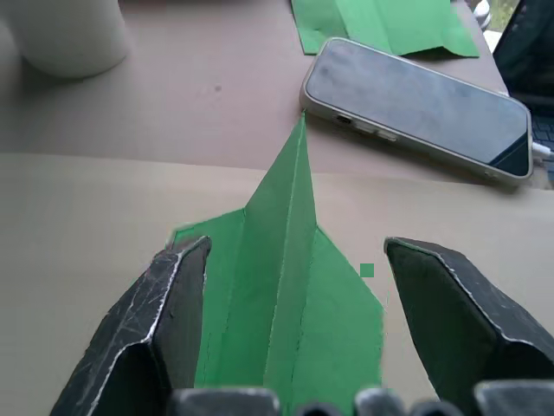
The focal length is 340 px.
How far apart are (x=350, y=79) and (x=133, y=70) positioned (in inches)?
5.36

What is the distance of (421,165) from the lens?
0.663 ft

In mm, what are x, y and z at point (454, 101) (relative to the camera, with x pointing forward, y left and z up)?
(224, -118, 69)

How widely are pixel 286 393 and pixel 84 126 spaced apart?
0.166 m

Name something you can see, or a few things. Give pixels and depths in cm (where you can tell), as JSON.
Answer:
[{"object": "glossy glass-faced phone", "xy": [420, 108]}, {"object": "paper airplane", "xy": [286, 295], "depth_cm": 12.4}]

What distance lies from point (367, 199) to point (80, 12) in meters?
0.186

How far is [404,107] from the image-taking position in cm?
21.6

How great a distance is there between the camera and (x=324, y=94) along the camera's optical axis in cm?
20.8

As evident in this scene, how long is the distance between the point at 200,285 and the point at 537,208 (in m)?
0.209

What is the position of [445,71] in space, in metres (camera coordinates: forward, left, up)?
(0.256, -0.128, 0.102)

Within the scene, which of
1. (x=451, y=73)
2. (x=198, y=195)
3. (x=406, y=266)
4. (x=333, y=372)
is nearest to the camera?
(x=406, y=266)

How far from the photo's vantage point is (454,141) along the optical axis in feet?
0.682

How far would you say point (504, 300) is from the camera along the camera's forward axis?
6.3 centimetres

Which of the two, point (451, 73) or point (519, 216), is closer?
point (519, 216)

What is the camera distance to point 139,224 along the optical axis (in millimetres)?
158

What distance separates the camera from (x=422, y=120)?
0.697ft

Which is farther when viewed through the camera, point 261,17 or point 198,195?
point 261,17

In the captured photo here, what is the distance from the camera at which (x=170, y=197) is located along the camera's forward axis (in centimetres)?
16.7
